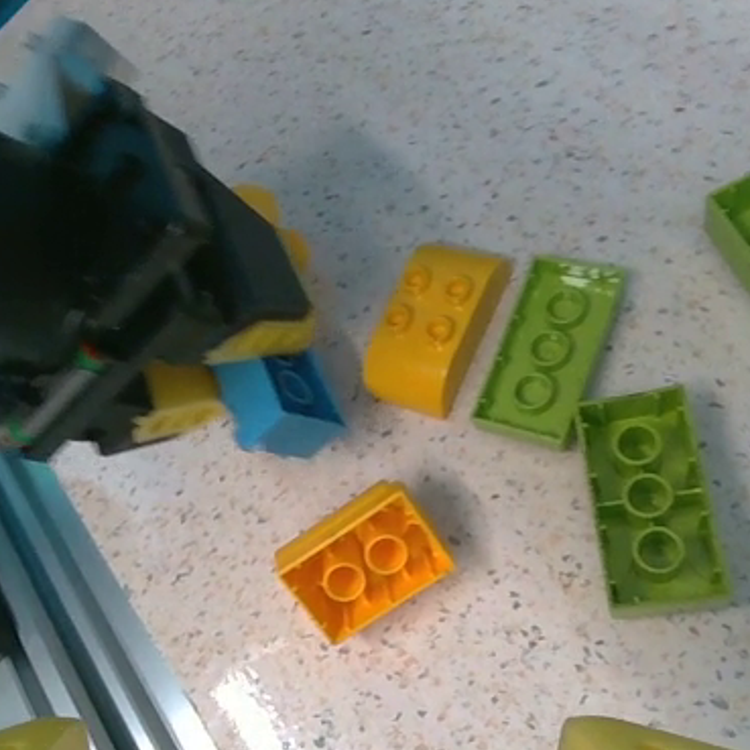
**Question:** Is the orange brick at pixel [364, 559] too wide for the jaws at an opening of 30 millimetres? True or false?
**Answer:** True

**Question:** In the image, to move the orange brick at pixel [364, 559] to the yellow-orange curved brick at pixel [435, 330], is the direction down or up?
**Answer:** Up

**Question:** Is the yellow-orange curved brick at pixel [435, 330] narrow enough to fit between gripper fingers that open to 45 millimetres? True or false?
**Answer:** True

